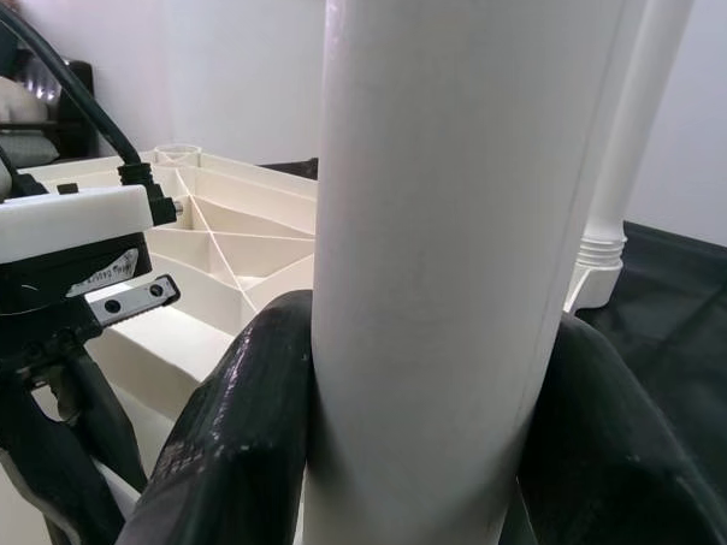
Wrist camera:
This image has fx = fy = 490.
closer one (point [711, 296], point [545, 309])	point [545, 309]
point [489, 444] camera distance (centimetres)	7
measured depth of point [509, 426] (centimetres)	7
